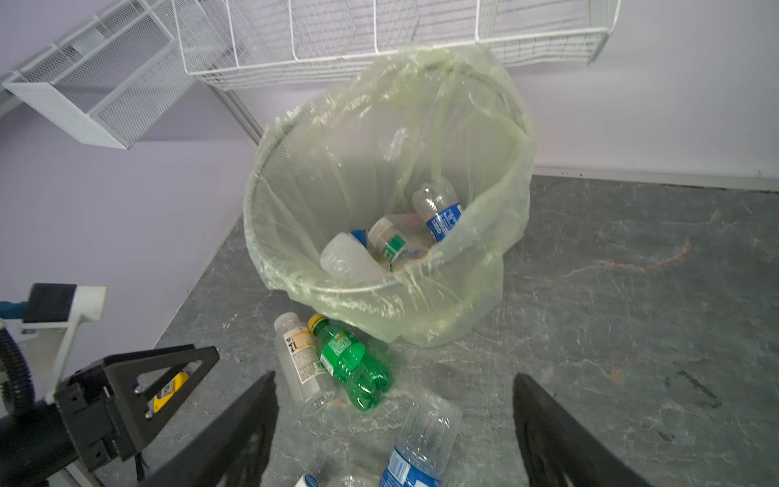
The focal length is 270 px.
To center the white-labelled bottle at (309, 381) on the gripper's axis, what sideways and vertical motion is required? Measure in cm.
Go 11.7 cm to the left and 26.5 cm down.

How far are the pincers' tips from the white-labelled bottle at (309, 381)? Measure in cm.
It's 35.2 cm.

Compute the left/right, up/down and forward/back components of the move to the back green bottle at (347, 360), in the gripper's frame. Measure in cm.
In the gripper frame, the offset from the fingertips to the back green bottle at (347, 360) is 6.2 cm to the left, 23.8 cm down and 21.1 cm forward.

